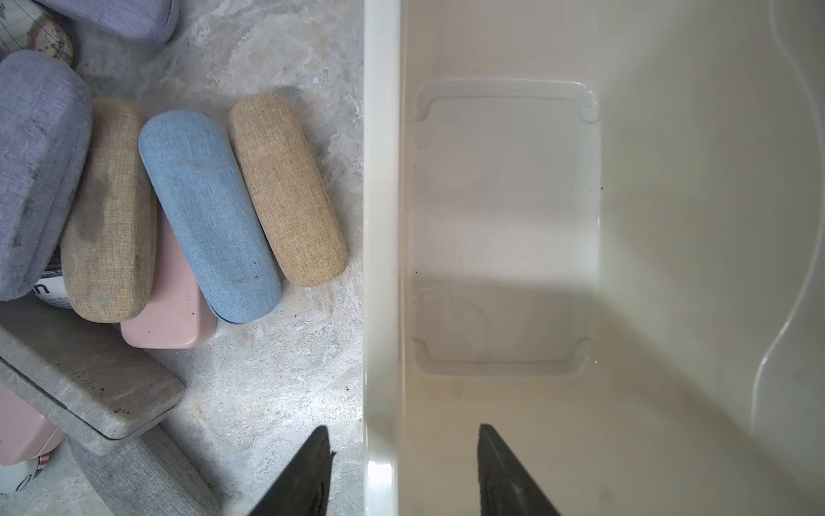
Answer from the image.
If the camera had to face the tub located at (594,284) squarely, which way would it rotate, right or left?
right

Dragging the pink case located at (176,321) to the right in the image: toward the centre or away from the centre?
toward the centre

